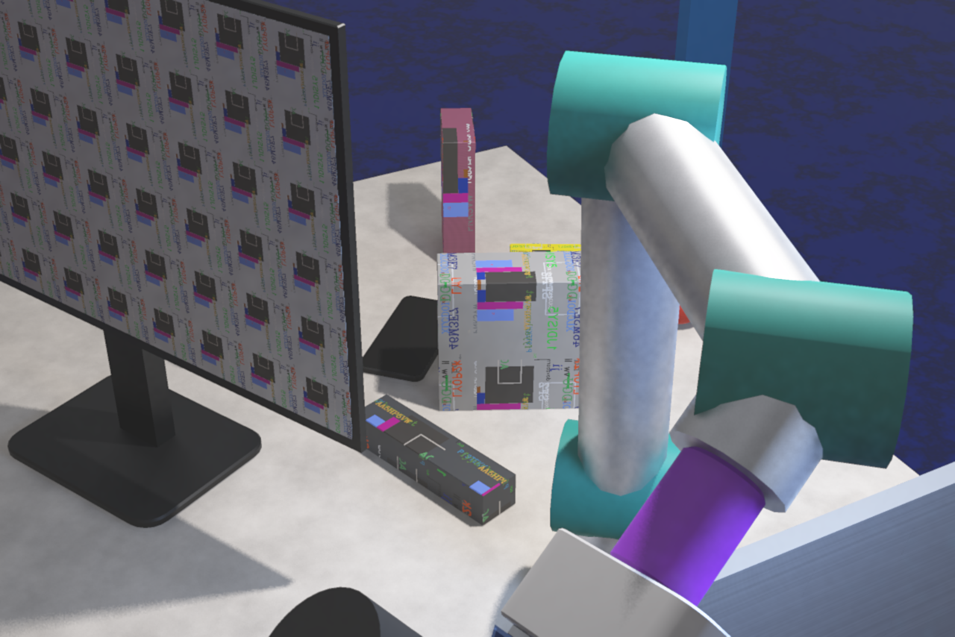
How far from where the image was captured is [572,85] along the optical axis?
0.859 meters

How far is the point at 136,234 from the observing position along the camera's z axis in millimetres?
1225

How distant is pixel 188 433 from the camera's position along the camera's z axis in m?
1.408

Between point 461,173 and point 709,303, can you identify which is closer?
point 709,303

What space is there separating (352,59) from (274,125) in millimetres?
3472

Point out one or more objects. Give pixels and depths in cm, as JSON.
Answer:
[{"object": "phone", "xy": [406, 341], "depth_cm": 155.3}]

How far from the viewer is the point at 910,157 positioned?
3.863 m

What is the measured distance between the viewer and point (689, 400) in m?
1.476

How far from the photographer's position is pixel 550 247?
1.687 m

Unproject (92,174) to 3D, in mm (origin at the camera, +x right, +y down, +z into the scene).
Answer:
(-342, -128, 1222)

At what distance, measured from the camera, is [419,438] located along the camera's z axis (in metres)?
1.358

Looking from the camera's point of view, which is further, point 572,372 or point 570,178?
point 572,372

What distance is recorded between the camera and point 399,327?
1577 mm

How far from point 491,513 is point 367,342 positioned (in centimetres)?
33.2

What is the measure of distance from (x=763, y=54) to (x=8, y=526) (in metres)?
3.631

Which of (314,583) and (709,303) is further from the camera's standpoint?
(314,583)

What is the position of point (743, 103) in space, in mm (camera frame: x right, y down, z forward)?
(806, -652, 4168)
